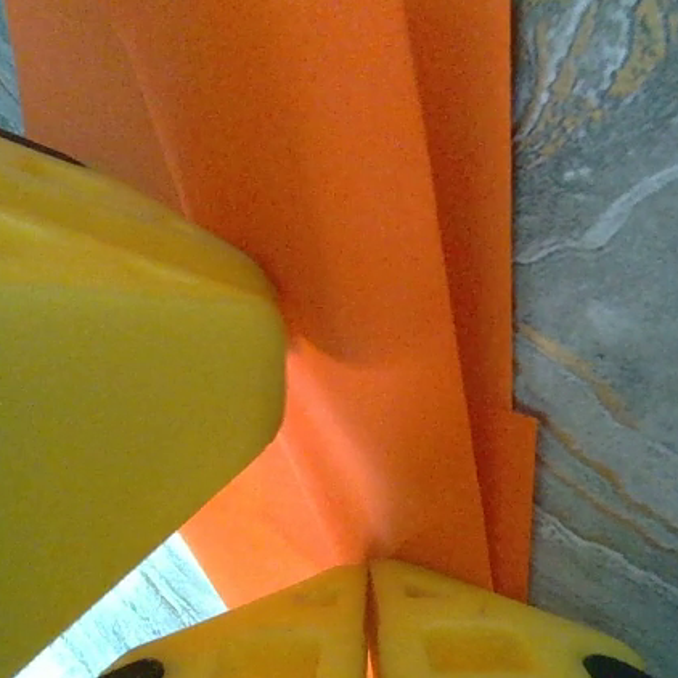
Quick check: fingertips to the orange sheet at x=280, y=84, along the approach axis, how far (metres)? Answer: About 0.010 metres, forward only.
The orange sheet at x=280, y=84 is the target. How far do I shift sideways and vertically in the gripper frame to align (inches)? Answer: You'd move 0.5 inches to the left and 2.7 inches up.
